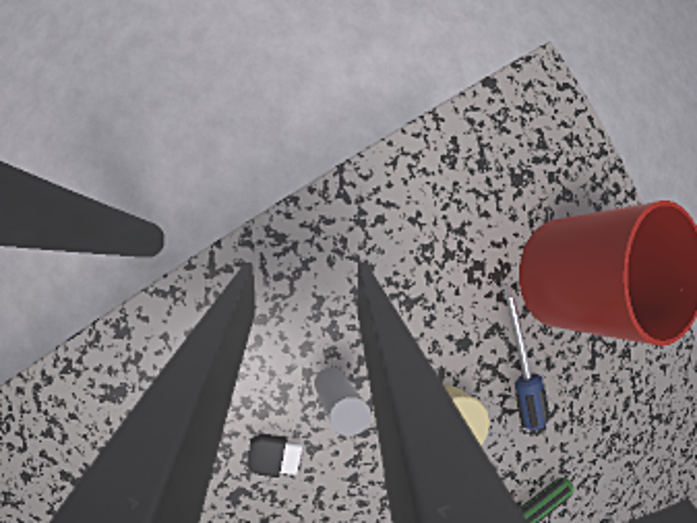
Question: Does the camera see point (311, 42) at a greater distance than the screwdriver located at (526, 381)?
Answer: yes

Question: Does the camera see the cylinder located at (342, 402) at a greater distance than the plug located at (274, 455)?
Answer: no

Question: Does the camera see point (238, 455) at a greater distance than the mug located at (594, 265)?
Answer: yes

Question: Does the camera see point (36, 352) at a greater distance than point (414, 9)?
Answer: no

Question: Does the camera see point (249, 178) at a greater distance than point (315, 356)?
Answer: yes

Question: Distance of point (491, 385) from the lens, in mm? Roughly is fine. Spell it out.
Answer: three hundred eleven millimetres

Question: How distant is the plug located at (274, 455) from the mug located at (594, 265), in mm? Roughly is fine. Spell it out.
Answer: two hundred twenty-nine millimetres

